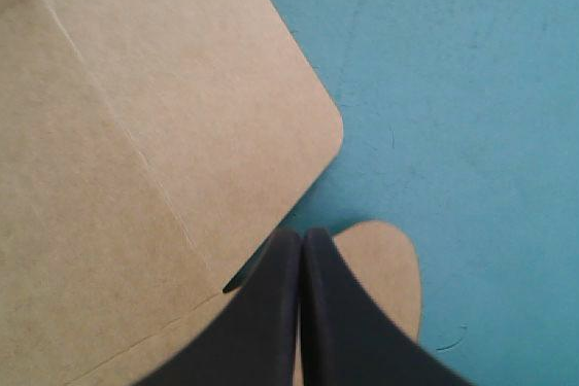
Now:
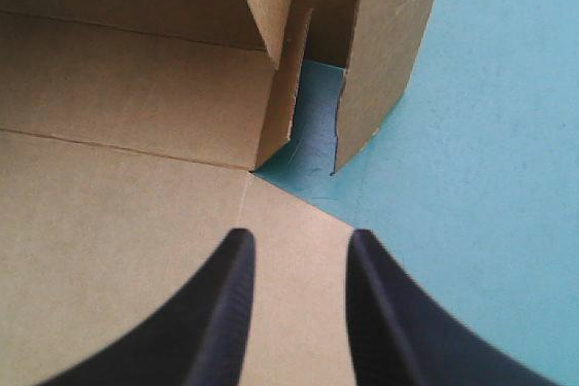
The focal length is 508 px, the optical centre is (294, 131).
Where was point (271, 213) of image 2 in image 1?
[236, 83]
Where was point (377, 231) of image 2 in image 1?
[363, 104]
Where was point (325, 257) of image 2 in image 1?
[300, 135]
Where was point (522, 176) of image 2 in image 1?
[542, 38]
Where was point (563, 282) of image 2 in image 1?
[578, 162]
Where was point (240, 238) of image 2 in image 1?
on the gripper
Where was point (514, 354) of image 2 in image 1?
[516, 241]
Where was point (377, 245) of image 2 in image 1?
on the gripper
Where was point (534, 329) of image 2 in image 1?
[540, 214]
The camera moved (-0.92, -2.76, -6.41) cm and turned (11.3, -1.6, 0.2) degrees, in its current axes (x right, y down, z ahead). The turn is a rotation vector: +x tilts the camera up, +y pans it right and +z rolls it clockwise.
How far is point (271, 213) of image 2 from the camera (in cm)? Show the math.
Same point in image 1: (236, 83)
Lens distortion: small
With the camera's turn undone = (236, 83) rotated by (-11.3, 1.6, -0.2) degrees = (250, 184)
Parallax in y = 184 - 213 = -29 px
Pixels from centre = 184 - 131 = 53 px
Depth = (focal length * move down - pixels from centre * move ahead) / parallax = (508 * (-2.76) - 53 * (-6.41)) / (-29) = (-1402.08 - (-339.73)) / (-29) = -1062.35 / (-29) = 36.6 cm
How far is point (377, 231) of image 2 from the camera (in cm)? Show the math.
Same point in image 1: (363, 104)
Lens distortion: small
With the camera's turn undone = (363, 104) rotated by (-11.3, 1.6, -0.2) degrees = (378, 205)
Parallax in y = 205 - 231 = -26 px
Pixels from centre = 205 - 131 = 74 px
Depth = (focal length * move down - pixels from centre * move ahead) / parallax = (508 * (-2.76) - 74 * (-6.41)) / (-26) = (-1402.08 - (-474.34)) / (-26) = -927.74 / (-26) = 35.7 cm
